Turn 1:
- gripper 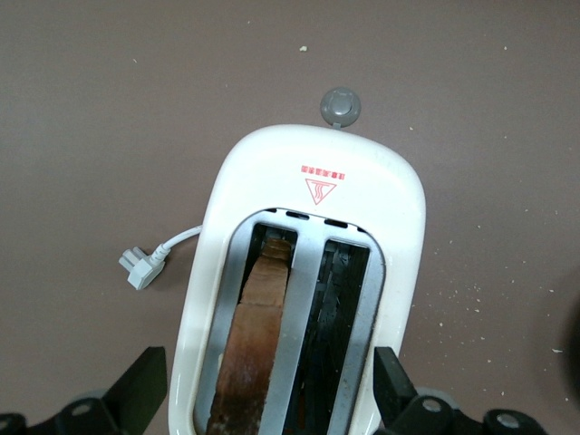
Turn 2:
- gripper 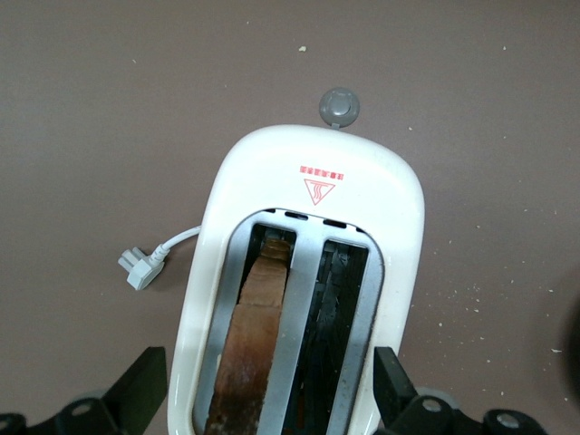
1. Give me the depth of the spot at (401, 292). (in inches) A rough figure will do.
8 inches
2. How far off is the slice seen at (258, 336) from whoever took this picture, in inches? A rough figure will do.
5 inches
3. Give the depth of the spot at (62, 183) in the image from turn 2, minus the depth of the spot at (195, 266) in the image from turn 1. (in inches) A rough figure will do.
6 inches
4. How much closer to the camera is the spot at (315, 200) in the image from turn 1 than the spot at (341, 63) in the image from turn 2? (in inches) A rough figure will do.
6 inches
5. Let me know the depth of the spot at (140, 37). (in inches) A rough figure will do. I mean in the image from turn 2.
14 inches
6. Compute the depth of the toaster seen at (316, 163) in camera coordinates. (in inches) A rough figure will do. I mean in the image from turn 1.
8 inches
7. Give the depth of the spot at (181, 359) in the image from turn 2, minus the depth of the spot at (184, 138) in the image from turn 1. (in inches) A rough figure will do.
-6 inches
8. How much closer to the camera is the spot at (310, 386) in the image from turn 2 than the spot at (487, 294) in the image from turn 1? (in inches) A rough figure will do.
5 inches
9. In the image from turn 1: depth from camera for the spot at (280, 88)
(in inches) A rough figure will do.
14 inches
